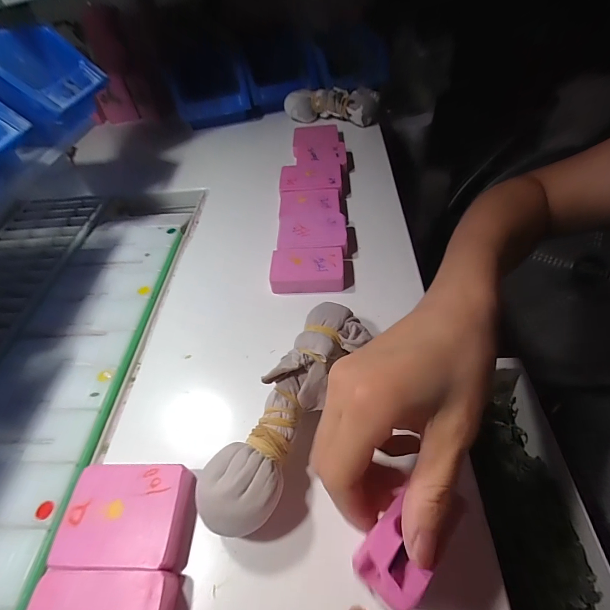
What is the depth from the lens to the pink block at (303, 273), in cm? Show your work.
Opposite edges: (269, 273), (345, 270)
Physical size across the line of sight: about 7.6 cm
Size in pixels = sqrt((345 - 269)^2 + (273 - 270)^2) = 76 px
Focal length: about 340 px
Distance = focal length * physical size / size in pixels = 340 * 7.6 / 76 = 34.0 cm
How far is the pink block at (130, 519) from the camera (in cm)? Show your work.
Opposite edges: (61, 521), (195, 521)
Physical size across the line of sight: about 8.3 cm
Size in pixels = 195 - 61 = 134 px
Distance = focal length * physical size / size in pixels = 340 * 8.3 / 134 = 21.1 cm
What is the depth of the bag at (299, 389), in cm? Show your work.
Opposite edges: (354, 315), (211, 530)
Physical size across the line of sight: about 17.8 cm
Size in pixels = sqrt((354 - 211)^2 + (530 - 315)^2) = 258 px
Distance = focal length * physical size / size in pixels = 340 * 17.8 / 258 = 23.5 cm
